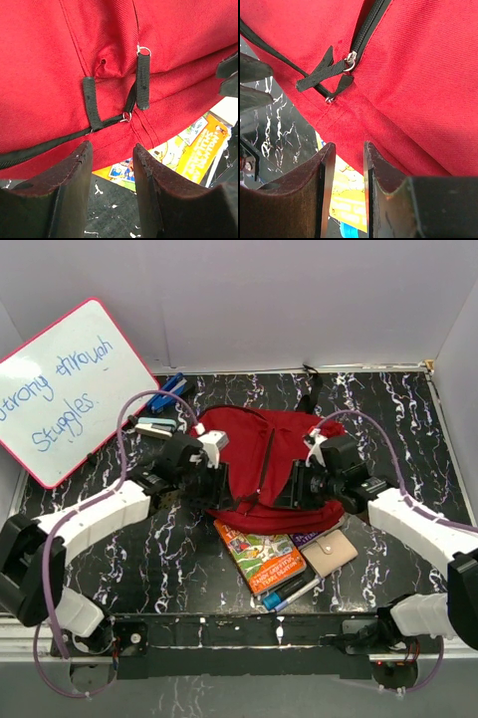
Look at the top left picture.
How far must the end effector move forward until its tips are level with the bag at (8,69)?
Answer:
The bag at (8,69) is 36 mm ahead.
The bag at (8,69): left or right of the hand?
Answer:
For the bag at (8,69), it's left.
